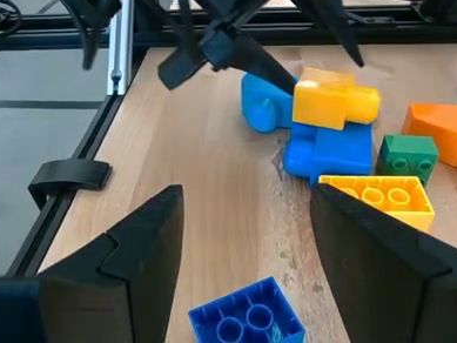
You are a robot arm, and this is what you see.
How far is the yellow brick at (x=334, y=102) displaced sideways from the gripper fingers? (Unit: metres)
right by 0.075
How far is the blue brick at (x=250, y=315) displaced sideways from the gripper fingers? (Unit: metres)
right by 0.009
Where does the blue brick at (x=250, y=315) lie vertically with respect to the gripper's line of approach, according to the wrist camera? (Unit: metres)
down by 0.094
fingertips to the blue brick at (x=250, y=315), forward component along the tool axis only? (Unit: metres) Leave out the unit.
0.047
How far must the end effector move forward until its tips are level with the yellow brick at (x=334, y=102)? (Unit: metres) Leave out the unit.
0.160
